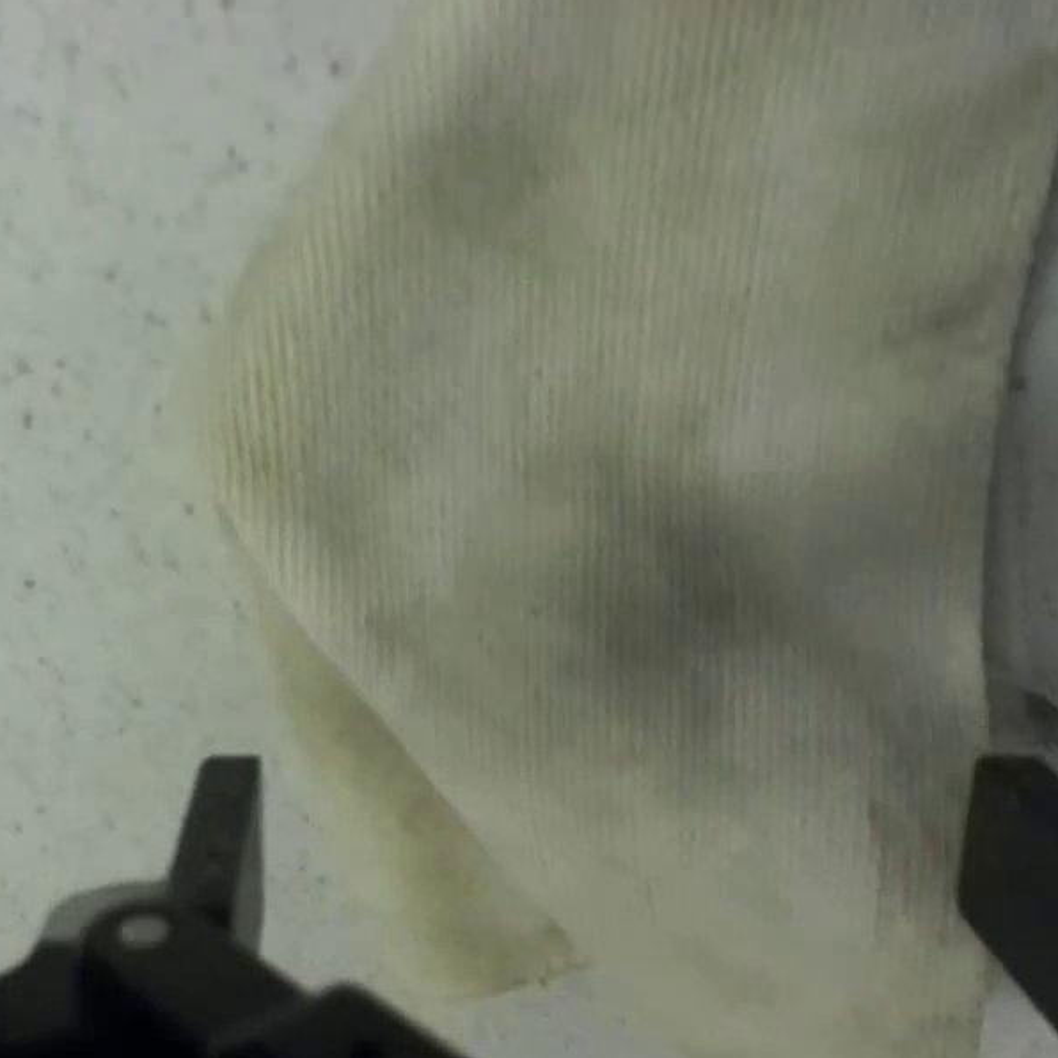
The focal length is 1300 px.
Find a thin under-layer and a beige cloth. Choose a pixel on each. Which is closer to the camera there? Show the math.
Thin under-layer: at (439, 861), depth ≈ 27.8 cm
Beige cloth: at (668, 453), depth ≈ 22.3 cm
Depths: 22.3 < 27.8
Closer: beige cloth
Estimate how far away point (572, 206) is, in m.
0.205
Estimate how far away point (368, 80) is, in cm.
19.8
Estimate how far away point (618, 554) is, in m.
0.231
